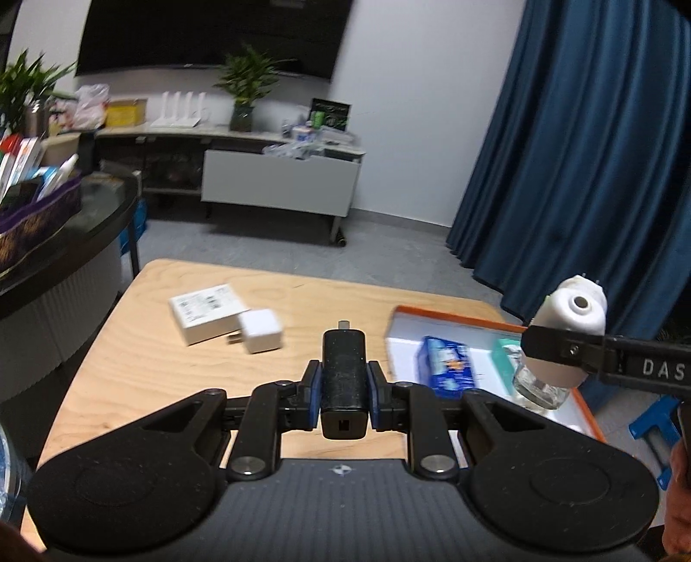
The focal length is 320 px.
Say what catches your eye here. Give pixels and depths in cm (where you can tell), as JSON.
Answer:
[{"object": "black charger", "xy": [343, 379], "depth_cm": 12.6}, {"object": "orange tray", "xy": [448, 311]}]

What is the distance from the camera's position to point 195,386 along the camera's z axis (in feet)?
0.890

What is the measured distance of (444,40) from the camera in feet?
4.042

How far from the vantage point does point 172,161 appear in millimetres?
1168

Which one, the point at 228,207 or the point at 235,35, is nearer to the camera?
the point at 235,35

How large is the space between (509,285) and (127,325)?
4.868ft

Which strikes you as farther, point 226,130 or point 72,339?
point 226,130

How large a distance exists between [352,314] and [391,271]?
1.025 m

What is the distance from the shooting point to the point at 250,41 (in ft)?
3.605

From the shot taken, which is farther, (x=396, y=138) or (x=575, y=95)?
(x=396, y=138)

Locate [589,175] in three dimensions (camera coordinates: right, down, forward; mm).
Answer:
(985, -484, 948)

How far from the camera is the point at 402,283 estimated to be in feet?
4.447

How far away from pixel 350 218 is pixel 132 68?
1513 millimetres

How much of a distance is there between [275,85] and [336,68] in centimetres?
31.2

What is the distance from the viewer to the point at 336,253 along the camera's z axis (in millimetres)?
1442

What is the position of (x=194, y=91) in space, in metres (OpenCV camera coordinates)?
(-0.735, -1.000, 1.213)

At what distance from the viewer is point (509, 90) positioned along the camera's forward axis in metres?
1.277

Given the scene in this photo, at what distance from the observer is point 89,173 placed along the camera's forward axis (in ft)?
1.651
